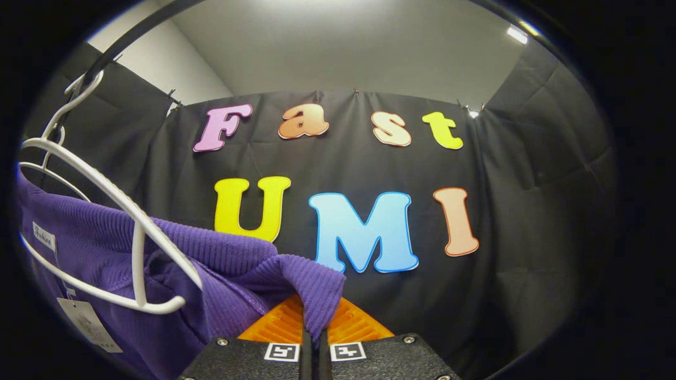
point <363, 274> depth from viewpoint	55.3 cm.
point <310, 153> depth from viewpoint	77.8 cm.
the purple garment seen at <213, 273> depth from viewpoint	11.5 cm.
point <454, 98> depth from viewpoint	232.6 cm.
